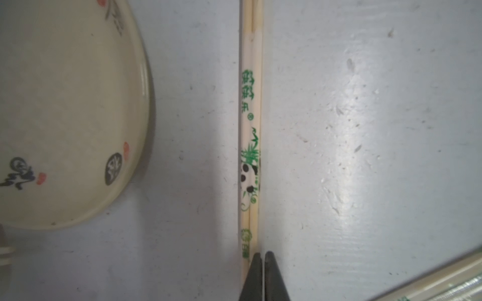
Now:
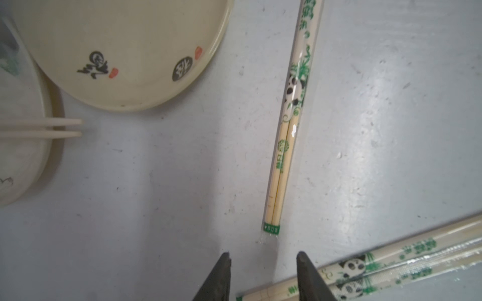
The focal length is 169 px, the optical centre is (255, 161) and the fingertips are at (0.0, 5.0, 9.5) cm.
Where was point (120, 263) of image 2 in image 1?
out of view
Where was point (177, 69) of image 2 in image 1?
[109, 167]
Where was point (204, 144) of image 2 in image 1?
[158, 234]
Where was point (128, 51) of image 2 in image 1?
[53, 152]
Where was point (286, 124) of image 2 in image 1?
[246, 213]
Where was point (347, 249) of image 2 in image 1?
out of view
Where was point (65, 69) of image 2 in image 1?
out of view
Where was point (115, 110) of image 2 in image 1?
[47, 228]
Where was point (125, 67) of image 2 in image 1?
[52, 170]
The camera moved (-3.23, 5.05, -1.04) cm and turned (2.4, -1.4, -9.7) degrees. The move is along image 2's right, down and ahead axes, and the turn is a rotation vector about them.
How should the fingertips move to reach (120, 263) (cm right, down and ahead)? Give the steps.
Same point in image 1: out of view, so can't triangulate
Depth ~ 14.6 cm
Right of the camera ~ -11.8 cm
Down from the camera ~ 8.2 cm
Offset = (right, down, depth) - fingertips = (-11.8, 8.2, 14.6) - (0.0, 5.0, 9.5) = (-11.8, 3.2, 5.1) cm
Between the fingers? no
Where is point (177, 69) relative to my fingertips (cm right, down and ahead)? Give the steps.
Same point in image 1: (109, 167)
Lens distortion: small
Corrected for the turn = (109, 167) rotated by (-2.4, 1.4, 9.7) degrees = (117, 150)
Disparity in y = 150 - 69 = 81 px
Pixels from centre = 150 - 161 = -11 px
Depth = (focal length * move down - pixels from centre * move ahead) / disparity = (169 * 5.05 - (-11) * (-1.04)) / 81 = (853.45 - 11.44) / 81 = 842.01 / 81 = 10.4 cm
Right of the camera ~ -4.8 cm
Down from the camera ~ -5.4 cm
Offset = (right, down, depth) - fingertips = (-4.8, -5.4, 10.4) - (0.0, 5.0, 9.5) = (-4.8, -10.4, 0.9) cm
Between the fingers? no
